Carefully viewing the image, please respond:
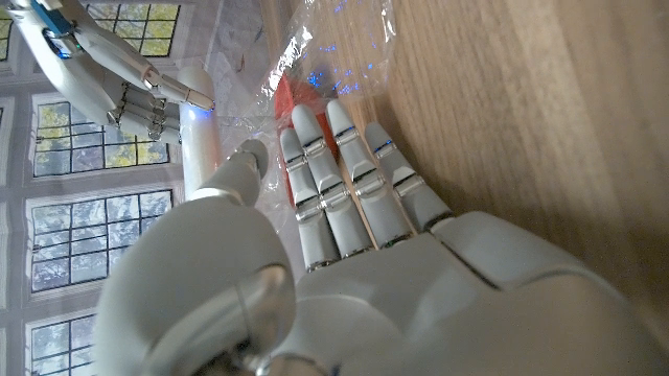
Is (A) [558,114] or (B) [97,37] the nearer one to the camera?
(A) [558,114]

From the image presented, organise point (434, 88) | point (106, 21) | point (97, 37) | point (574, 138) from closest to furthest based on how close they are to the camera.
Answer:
point (574, 138)
point (434, 88)
point (97, 37)
point (106, 21)

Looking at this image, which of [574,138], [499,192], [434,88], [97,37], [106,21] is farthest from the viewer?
[106,21]

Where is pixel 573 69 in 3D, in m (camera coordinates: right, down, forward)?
(0.081, -0.038, 0.077)

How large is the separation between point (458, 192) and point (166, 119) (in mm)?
370

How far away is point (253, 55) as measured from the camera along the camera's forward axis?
2.331 feet

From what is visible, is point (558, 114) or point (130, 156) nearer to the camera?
point (558, 114)

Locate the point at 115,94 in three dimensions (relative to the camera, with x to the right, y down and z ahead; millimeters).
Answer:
(-256, -110, 278)

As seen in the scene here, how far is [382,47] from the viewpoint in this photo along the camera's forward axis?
163 mm

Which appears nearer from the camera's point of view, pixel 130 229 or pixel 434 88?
pixel 434 88

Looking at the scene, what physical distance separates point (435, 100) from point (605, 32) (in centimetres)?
6.8

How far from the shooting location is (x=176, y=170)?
23.01 inches

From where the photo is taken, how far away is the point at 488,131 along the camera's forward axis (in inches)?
4.20

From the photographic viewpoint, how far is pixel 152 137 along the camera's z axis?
31.4 cm

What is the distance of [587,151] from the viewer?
77 millimetres

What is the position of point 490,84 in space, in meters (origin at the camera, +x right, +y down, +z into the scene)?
(0.071, -0.045, 0.102)

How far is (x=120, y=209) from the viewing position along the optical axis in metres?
0.538

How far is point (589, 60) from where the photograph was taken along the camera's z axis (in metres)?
0.073

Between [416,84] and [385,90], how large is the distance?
0.112 feet

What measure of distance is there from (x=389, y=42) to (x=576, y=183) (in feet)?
0.421

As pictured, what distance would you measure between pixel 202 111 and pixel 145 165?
15.24 inches

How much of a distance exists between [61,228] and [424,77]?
0.751 m

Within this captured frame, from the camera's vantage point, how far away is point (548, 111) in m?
0.085
